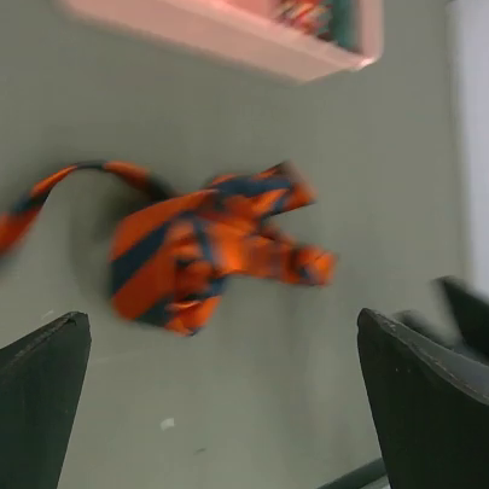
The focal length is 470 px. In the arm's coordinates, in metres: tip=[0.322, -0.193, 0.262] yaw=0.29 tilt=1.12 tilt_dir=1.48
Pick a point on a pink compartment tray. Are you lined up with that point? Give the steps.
Pink compartment tray: pixel (216, 12)
Spot straight below the gripper: (22, 318)
Error right in the picture ≈ 0.106 m
Error up in the picture ≈ 0.232 m
Picture right, in the arm's axes = (cos(yaw), sin(yaw)) = (cos(0.29), sin(0.29)) = (0.958, 0.286)
Picture up, in the arm's axes = (-sin(yaw), cos(yaw)) = (-0.286, 0.958)
Move = error right · picture right + error up · picture up = 0.106 · (0.958, 0.286) + 0.232 · (-0.286, 0.958) = (0.035, 0.253) m
Goal = tip + move = (0.322, -0.193) + (0.035, 0.253) = (0.357, 0.060) m
Length of the move = √(0.035² + 0.253²) = 0.255 m
Lined up (within 0.02 m)? 0.255 ≥ 0.02, so no
